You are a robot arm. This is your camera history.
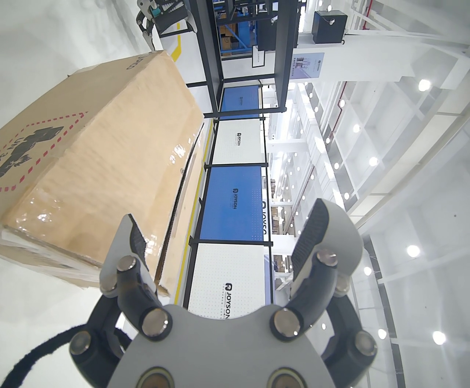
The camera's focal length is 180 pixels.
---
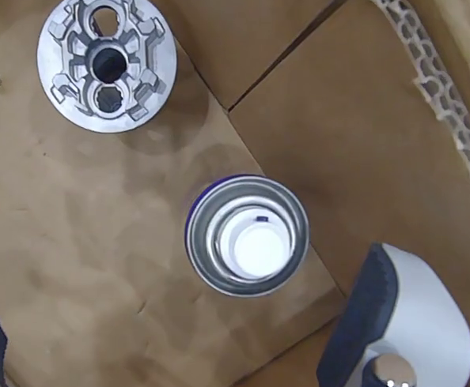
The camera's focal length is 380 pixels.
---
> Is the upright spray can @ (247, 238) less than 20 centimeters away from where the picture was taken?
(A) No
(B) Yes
B
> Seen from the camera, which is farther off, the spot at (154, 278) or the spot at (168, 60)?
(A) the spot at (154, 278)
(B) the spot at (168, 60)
A
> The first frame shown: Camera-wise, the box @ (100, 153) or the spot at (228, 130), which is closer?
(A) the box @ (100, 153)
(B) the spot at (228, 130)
A
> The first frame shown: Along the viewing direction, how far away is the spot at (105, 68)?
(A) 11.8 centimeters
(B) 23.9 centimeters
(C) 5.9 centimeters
B
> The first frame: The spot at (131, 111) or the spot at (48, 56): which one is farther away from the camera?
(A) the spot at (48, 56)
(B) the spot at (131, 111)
A
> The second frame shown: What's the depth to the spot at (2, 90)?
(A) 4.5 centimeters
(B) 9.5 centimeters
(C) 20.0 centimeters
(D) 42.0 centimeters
C
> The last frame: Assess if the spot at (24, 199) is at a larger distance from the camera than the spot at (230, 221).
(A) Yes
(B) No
A
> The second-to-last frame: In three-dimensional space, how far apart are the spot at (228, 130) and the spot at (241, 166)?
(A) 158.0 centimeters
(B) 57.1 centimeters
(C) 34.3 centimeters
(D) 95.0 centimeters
D
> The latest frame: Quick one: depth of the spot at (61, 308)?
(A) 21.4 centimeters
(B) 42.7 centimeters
A
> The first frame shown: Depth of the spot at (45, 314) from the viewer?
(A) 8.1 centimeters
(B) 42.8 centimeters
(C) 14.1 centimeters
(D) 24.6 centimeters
D
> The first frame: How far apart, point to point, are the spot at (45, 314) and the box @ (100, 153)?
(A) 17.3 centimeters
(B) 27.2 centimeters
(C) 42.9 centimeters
B
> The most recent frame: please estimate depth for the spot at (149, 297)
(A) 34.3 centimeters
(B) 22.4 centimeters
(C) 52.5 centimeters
B
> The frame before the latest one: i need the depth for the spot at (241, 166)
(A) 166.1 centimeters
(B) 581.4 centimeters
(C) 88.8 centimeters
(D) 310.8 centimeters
D
